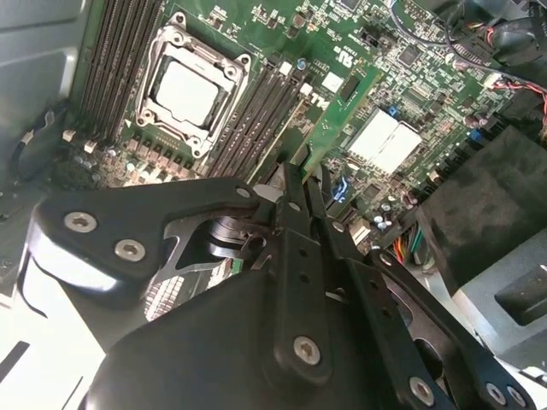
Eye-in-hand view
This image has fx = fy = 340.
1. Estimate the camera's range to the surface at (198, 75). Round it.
27 cm
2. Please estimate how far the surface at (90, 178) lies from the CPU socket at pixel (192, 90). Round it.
15 cm
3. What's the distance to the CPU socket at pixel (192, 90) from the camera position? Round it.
27 cm
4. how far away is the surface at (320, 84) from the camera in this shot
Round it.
27 cm
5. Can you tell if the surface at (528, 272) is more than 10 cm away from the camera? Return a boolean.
true
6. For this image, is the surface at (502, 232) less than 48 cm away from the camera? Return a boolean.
true
